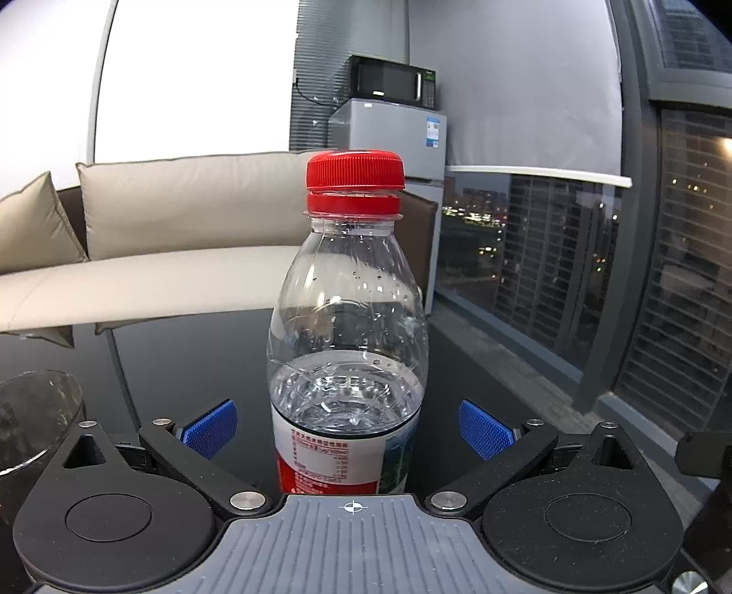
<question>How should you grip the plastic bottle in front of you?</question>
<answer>Gently, so it doesn't get crushed</answer>
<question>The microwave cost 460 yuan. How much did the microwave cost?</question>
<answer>460 yuan</answer>
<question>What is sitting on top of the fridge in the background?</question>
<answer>A black microwave</answer>
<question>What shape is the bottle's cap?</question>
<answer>The cap is a short, round cylinder with ridged sides.</answer>
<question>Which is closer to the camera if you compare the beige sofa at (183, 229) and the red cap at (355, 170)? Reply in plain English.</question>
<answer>It looks like the red cap is nearer.</answer>
